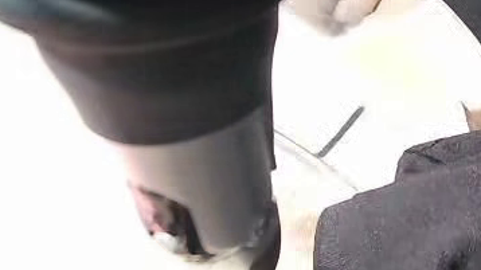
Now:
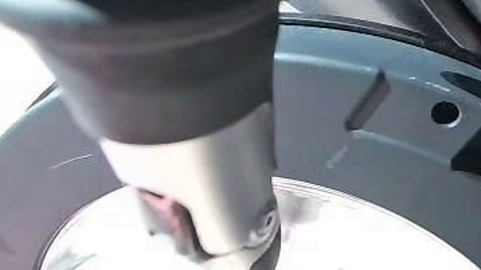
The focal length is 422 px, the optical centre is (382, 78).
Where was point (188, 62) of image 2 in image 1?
on the gripper
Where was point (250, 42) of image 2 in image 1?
on the gripper
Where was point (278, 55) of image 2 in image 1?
out of view
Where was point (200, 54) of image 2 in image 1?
on the gripper
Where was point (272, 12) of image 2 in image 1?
on the gripper
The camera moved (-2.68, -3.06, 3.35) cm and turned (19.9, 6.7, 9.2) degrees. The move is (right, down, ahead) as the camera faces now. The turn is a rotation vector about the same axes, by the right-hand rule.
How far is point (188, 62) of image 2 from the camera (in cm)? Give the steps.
Same point in image 1: it moves with the camera, so can't triangulate
Depth by eye ≈ 6.3 cm
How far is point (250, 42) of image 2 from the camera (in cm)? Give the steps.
Same point in image 1: it moves with the camera, so can't triangulate
Depth by eye ≈ 6.8 cm
